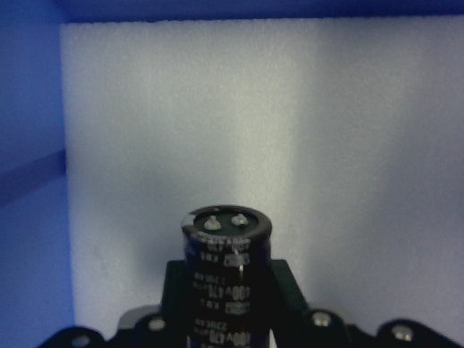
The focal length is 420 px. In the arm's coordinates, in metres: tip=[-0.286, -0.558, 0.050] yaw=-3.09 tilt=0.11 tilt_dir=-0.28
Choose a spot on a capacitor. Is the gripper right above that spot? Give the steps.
Capacitor: at (227, 248)
Going straight down, the gripper lands at: (226, 285)
Gap right in the image ≈ 0.001 m
Gap up in the image ≈ 0.023 m
Image right, in the arm's axes = (cos(yaw), sin(yaw)) = (cos(-3.09), sin(-3.09)) = (-0.999, -0.052)
Image up, in the arm's axes = (-sin(yaw), cos(yaw)) = (0.052, -0.999)
Move = gap right · image right + gap up · image up = 0.001 · (-0.999, -0.052) + 0.023 · (0.052, -0.999) = (0.000, -0.023) m
Target = tip + move = (-0.286, -0.558) + (0.000, -0.023) = (-0.286, -0.581) m
Distance to move = √(0.000² + (-0.023)²) = 0.023 m
Lined up (within 0.02 m)? 0.023 ≥ 0.02, so no
